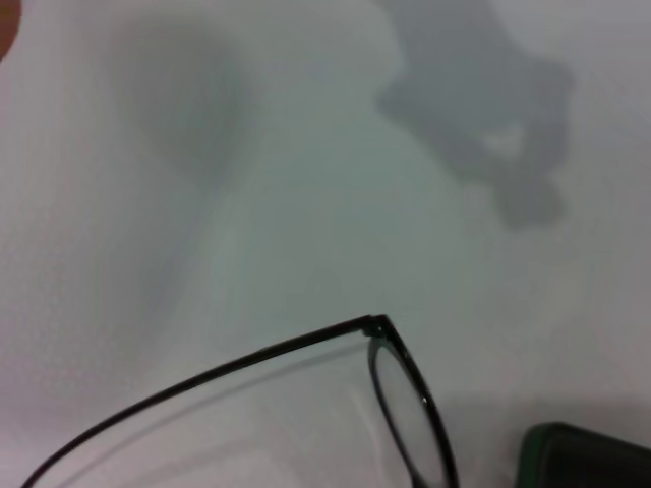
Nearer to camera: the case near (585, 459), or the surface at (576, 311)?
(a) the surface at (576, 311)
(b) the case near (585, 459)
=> (b)
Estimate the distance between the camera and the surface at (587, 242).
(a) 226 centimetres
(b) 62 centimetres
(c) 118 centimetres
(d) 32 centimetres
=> (d)
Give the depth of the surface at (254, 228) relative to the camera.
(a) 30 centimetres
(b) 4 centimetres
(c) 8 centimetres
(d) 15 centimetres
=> (a)
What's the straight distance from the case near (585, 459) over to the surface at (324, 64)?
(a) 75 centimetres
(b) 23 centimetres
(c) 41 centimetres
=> (b)
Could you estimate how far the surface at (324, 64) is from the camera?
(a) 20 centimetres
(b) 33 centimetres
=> (b)
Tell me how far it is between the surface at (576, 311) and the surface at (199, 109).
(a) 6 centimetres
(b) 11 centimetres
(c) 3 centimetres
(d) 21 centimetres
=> (d)
